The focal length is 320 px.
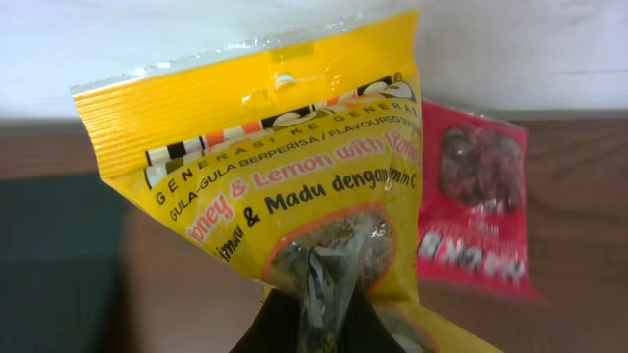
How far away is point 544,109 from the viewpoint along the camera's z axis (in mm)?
329

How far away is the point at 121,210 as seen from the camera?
0.31 metres

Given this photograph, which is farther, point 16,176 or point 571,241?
point 16,176

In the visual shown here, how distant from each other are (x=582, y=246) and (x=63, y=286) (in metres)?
0.47

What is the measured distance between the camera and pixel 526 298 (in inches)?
11.06

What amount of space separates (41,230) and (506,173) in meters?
0.44

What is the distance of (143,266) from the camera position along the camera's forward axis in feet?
0.97

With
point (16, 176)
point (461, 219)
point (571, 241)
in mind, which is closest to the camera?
point (461, 219)

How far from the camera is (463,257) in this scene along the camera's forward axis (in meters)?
0.27

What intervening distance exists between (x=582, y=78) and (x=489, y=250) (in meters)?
0.21

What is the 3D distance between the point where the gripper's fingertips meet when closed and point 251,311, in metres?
0.21

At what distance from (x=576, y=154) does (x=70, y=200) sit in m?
0.51

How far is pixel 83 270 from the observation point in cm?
28.1

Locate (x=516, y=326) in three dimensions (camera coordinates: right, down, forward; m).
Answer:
(0.179, 0.132, 0.275)

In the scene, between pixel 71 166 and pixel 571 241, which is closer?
pixel 571 241

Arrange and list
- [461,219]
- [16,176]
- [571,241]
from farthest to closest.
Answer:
[16,176] > [571,241] > [461,219]

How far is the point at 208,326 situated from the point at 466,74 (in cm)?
34.1

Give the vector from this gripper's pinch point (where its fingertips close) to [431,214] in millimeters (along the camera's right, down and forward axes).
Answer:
(103, -1, 178)

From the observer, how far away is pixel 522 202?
280mm

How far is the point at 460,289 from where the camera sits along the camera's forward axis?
0.932 ft

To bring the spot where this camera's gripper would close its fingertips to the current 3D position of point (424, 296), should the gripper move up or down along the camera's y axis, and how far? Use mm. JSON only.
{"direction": "down", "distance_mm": 74}

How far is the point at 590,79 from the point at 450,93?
14.0 cm

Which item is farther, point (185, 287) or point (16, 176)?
point (16, 176)

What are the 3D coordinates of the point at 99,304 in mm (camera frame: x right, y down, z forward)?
(-175, 107, 260)

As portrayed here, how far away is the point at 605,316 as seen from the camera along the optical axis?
27.6 centimetres

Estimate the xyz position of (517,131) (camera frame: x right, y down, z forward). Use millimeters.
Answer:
(204, -43, 313)

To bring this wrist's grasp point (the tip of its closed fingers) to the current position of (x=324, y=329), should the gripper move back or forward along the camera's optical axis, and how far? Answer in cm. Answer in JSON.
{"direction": "back", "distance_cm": 3.3}
